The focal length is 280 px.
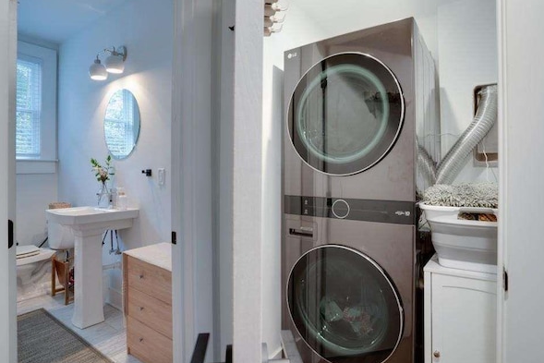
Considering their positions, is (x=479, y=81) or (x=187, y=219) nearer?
(x=187, y=219)

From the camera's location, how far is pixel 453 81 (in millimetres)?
1741

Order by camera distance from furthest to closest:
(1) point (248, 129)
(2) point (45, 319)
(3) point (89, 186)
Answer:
(3) point (89, 186)
(2) point (45, 319)
(1) point (248, 129)

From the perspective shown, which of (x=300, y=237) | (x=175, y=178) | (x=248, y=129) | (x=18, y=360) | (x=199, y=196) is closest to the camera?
(x=248, y=129)

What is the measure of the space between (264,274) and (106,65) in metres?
2.29

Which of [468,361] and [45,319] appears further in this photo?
[45,319]

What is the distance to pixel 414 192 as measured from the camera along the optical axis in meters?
1.26

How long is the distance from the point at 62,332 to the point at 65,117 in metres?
2.35

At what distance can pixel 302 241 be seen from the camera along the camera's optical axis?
1.56 m

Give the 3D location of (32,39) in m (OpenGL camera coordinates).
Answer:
(-2.71, 1.61, -3.10)

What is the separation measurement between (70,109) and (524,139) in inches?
155

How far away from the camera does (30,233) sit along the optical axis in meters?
3.05

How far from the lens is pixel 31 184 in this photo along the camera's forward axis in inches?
122

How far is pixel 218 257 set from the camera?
28.1 inches

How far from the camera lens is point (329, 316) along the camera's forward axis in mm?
1486

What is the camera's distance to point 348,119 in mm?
1426

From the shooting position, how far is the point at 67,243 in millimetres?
2678

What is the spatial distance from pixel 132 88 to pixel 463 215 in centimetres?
263

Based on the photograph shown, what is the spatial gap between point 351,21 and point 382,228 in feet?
5.14

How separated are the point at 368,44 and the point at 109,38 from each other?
2537 mm

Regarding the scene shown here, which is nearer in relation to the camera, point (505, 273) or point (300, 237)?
point (505, 273)

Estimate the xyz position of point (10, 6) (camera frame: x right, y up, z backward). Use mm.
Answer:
(-656, 438, -687)

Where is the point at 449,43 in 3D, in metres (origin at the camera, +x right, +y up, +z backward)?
(1.13, 0.88, -1.75)
